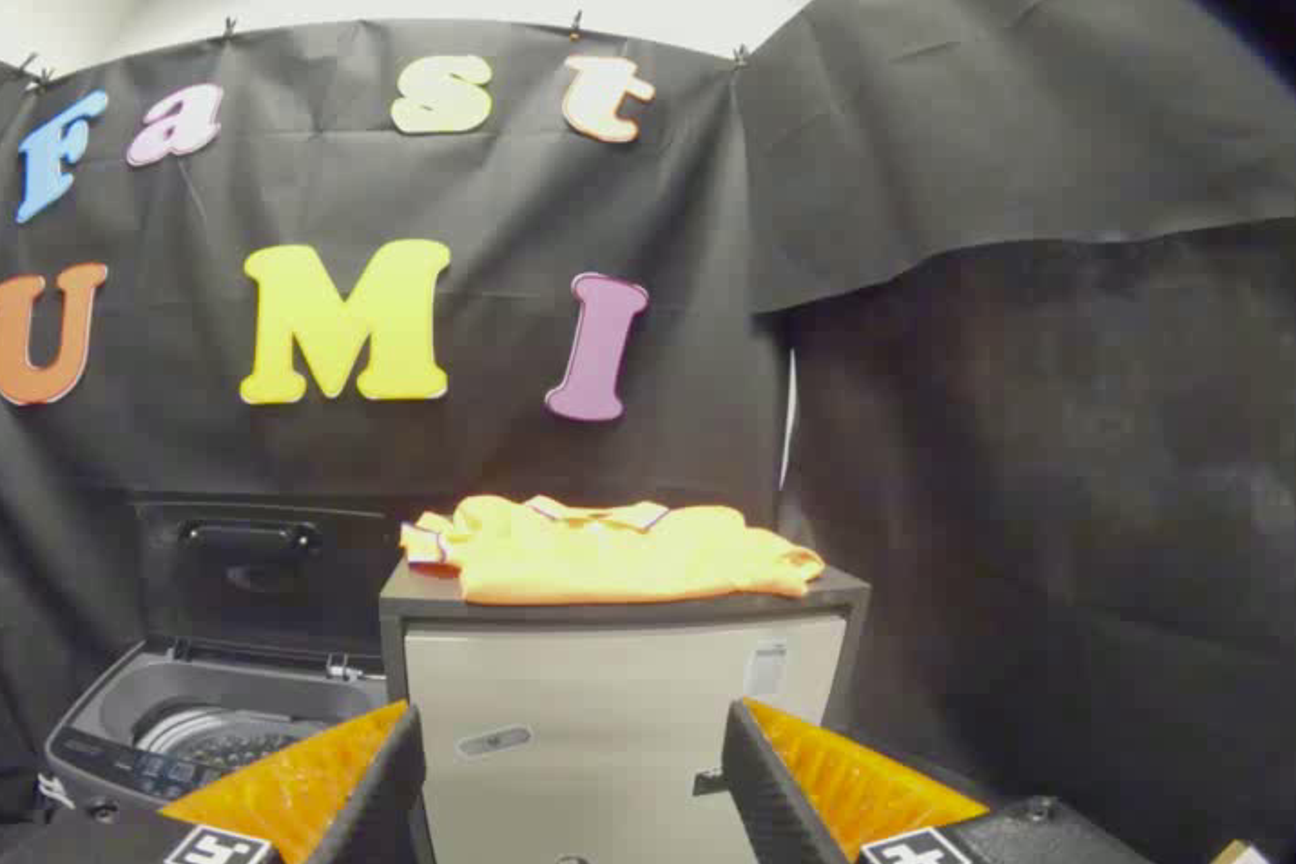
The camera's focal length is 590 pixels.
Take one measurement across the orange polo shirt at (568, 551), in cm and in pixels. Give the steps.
Actual size ≈ 36.8 cm
Edge pixels: (400, 546), (821, 559)
Apparent size = sqrt((821 - 400)^2 + (559 - 546)^2) = 421 px
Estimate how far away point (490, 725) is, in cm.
41.9
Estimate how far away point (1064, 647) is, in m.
0.50
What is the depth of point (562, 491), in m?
1.02
